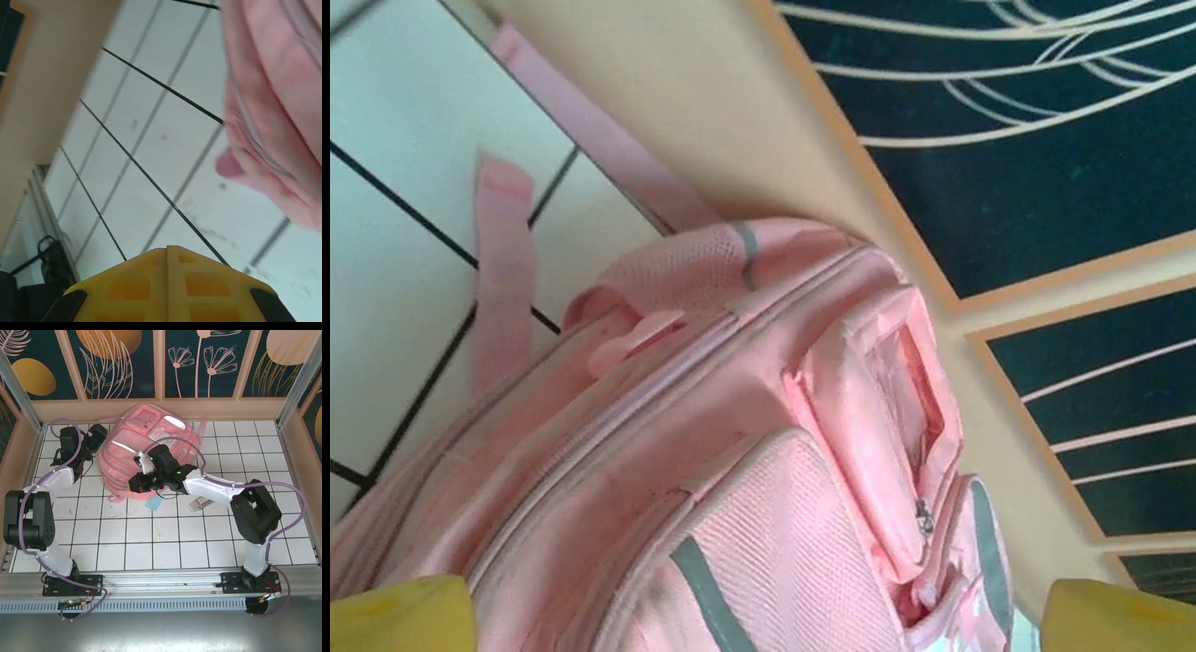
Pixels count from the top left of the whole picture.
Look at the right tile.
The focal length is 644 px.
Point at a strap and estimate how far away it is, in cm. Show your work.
Pixel: (501, 242)
Edges: (479, 277), (533, 279)
Apparent size = √((533 − 479)² + (279 − 277)²) = 54 px
Real size ≈ 2.5 cm
Distance from the camera = focal length × real size / apparent size = 644 × 2.5 / 54 = 29.8 cm
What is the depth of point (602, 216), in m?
0.335
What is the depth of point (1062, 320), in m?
0.410
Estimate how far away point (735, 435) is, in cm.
22.2
